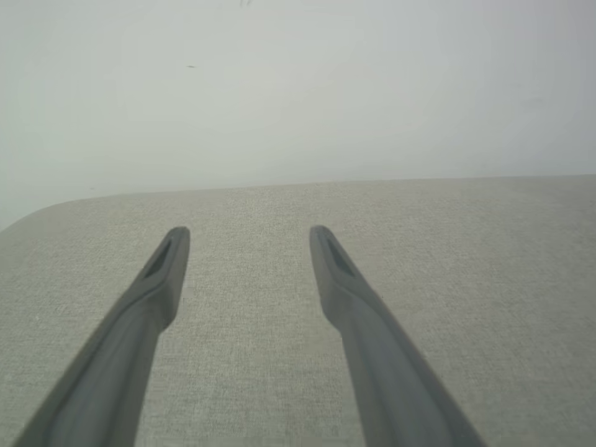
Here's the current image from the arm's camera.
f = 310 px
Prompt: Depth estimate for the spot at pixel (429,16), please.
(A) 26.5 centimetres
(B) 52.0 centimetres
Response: B

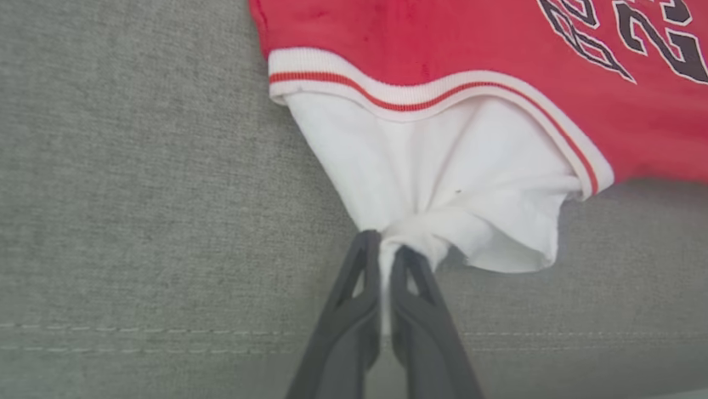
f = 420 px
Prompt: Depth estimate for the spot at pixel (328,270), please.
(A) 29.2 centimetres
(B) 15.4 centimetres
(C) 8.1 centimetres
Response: B

